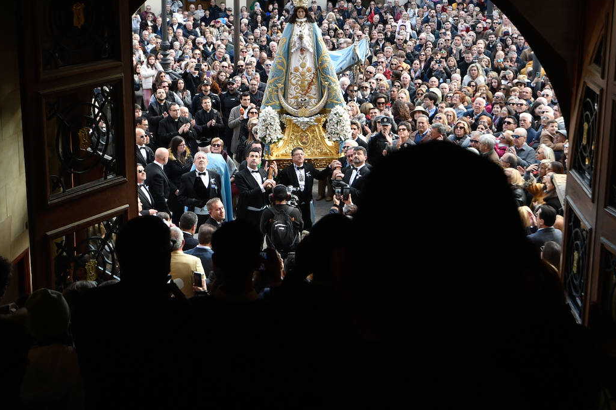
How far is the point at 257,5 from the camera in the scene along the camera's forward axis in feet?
97.7

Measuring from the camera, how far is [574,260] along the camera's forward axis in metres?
5.88

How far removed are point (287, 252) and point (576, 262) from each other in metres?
3.64

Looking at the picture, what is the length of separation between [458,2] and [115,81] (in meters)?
25.3

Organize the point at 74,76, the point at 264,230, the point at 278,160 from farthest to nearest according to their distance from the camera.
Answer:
the point at 278,160
the point at 264,230
the point at 74,76

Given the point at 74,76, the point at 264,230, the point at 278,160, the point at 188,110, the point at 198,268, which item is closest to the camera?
the point at 74,76

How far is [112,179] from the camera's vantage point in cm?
567

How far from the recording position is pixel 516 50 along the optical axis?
66.5ft

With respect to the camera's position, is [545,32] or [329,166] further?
[329,166]

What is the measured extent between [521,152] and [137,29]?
13695 millimetres

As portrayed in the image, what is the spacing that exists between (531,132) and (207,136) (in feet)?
16.2

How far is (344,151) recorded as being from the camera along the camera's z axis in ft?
40.1

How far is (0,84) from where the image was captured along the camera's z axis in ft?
19.7

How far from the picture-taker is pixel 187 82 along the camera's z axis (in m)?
16.8

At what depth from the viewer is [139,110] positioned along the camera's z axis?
1422 cm

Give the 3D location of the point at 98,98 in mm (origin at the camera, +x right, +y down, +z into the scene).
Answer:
(-1303, -662, 5634)

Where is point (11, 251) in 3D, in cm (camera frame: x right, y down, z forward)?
(-204, 32, 618)

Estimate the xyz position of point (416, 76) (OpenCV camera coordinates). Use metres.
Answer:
(2.29, -2.72, 19.35)

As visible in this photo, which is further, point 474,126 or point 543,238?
point 474,126

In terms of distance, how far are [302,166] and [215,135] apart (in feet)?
11.3

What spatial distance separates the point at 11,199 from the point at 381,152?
6648 mm

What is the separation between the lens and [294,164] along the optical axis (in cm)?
1104

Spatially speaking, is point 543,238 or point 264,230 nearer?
point 543,238
